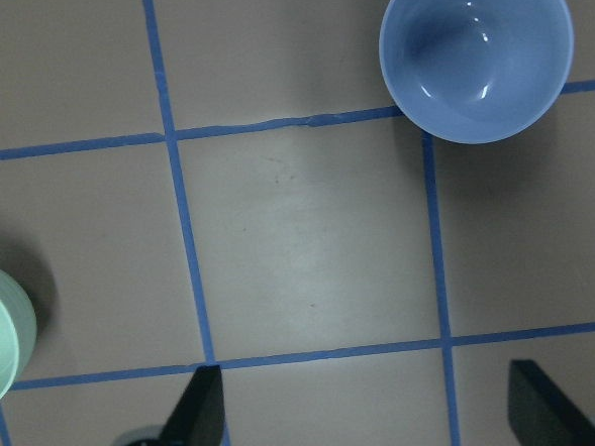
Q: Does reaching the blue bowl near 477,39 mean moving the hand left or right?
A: right
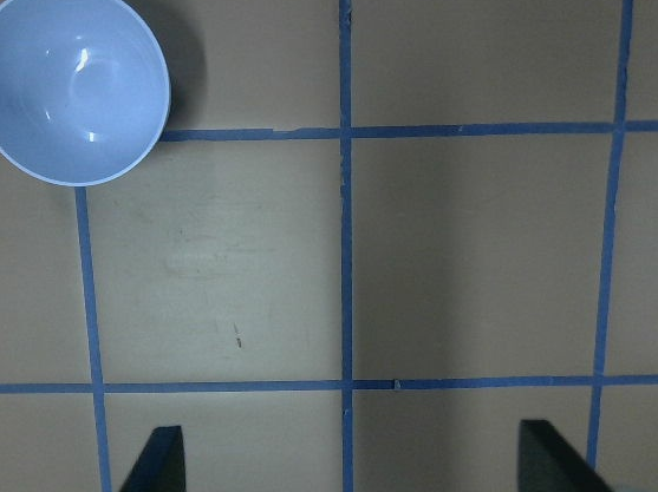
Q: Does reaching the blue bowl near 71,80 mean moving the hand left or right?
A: left
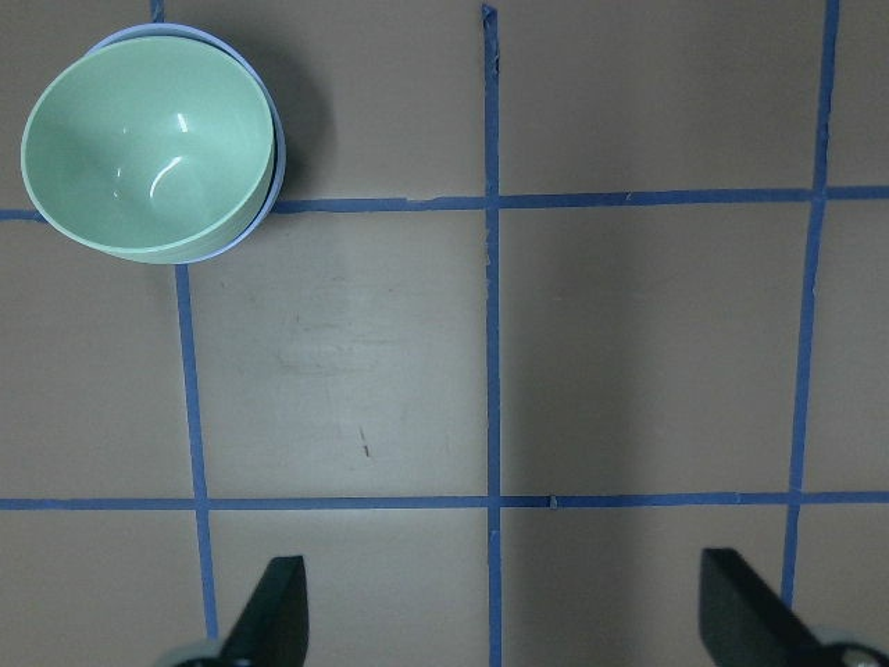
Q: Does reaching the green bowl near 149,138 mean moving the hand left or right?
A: left
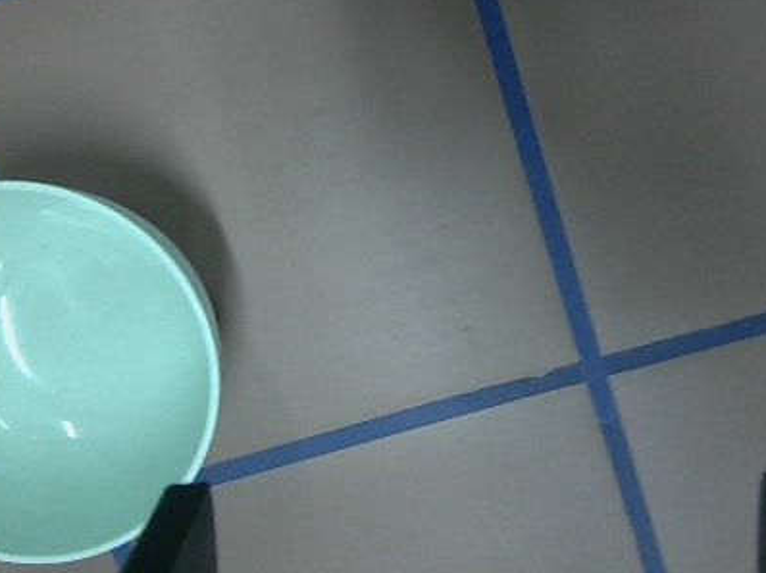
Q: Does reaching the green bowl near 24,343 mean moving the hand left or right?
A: left
